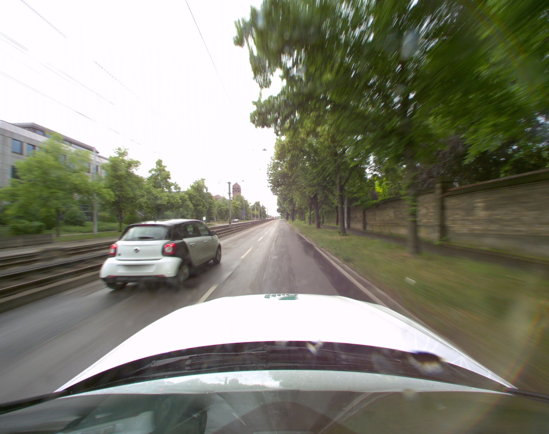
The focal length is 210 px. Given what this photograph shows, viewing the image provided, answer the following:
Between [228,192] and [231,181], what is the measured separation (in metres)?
1.76

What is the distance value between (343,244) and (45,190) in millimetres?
24555

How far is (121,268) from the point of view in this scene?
3.48m

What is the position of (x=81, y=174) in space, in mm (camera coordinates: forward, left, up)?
(18875, 18129, 3722)

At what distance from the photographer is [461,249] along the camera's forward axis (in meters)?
7.47

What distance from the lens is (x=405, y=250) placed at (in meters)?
7.05

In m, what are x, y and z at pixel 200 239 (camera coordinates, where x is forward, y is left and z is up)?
(5.60, 2.13, -0.65)

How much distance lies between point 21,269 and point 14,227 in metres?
20.6

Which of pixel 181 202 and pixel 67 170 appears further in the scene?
pixel 181 202

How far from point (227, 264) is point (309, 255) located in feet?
10.6

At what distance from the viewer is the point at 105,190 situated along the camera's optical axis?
20654 mm

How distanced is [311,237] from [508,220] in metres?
8.55

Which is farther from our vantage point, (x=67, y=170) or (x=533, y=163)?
(x=67, y=170)

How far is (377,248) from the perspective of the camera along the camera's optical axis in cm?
788

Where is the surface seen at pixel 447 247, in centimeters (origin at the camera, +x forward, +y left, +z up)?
(815, -670, -124)

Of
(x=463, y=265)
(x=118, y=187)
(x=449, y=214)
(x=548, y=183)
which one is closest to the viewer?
(x=463, y=265)

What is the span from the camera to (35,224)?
67.4ft

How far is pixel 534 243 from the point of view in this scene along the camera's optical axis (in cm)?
603

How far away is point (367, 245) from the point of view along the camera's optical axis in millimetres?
8365

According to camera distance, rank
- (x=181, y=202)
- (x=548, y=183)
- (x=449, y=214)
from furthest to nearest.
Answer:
(x=181, y=202), (x=449, y=214), (x=548, y=183)

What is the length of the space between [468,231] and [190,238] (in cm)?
1028

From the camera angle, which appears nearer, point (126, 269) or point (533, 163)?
point (126, 269)

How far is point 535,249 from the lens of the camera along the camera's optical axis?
601 cm
